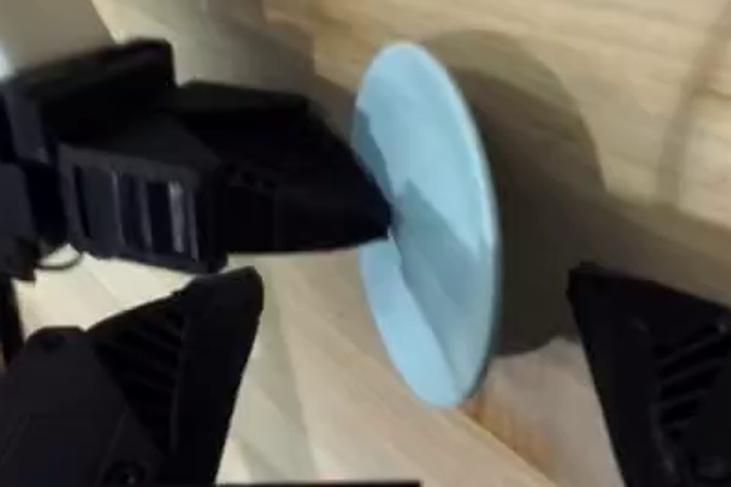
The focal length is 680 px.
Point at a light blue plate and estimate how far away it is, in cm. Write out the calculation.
Position in the image: (429, 268)
Edge pixels: (417, 47), (439, 404)
Span in the image = sqrt((439 - 417)^2 + (404 - 47)^2) = 358 px
Physical span: about 11.1 cm
Distance from the camera = focal length * physical span / span in the image = 680 * 11.1 / 358 = 21.1 cm
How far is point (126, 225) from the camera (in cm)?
21.8
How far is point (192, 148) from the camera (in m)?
0.216
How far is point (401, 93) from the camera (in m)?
0.211
